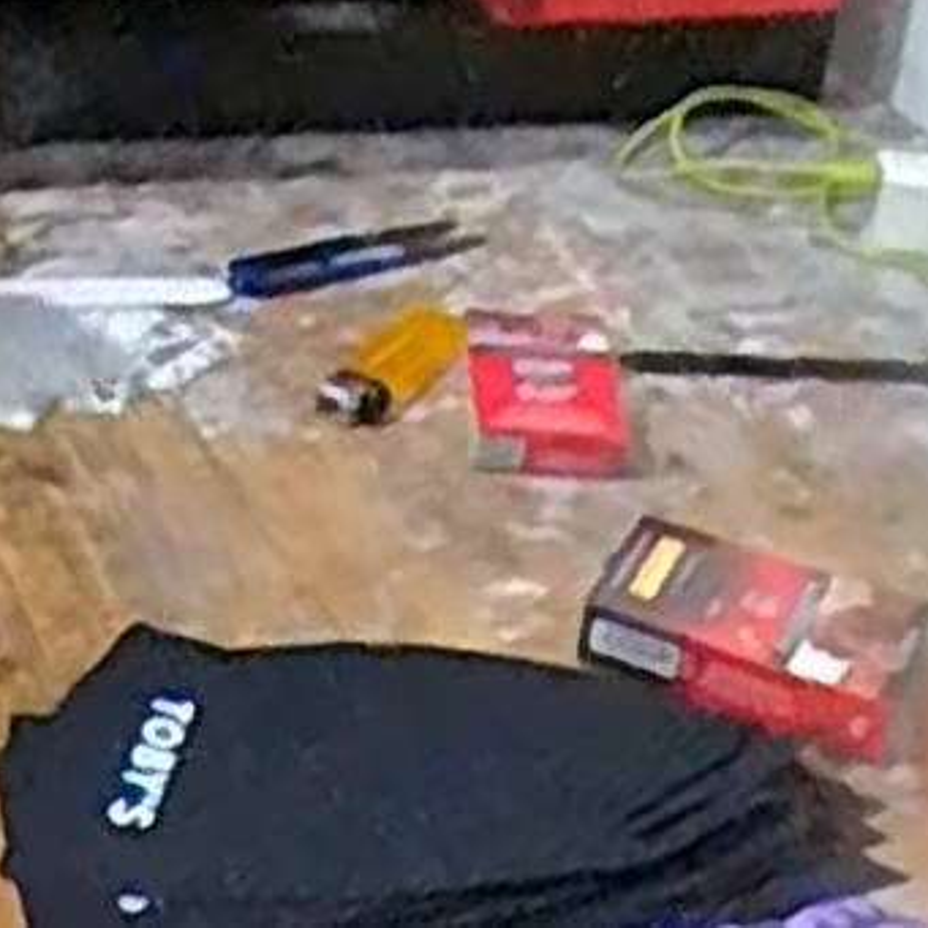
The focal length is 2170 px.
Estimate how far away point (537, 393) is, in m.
0.756
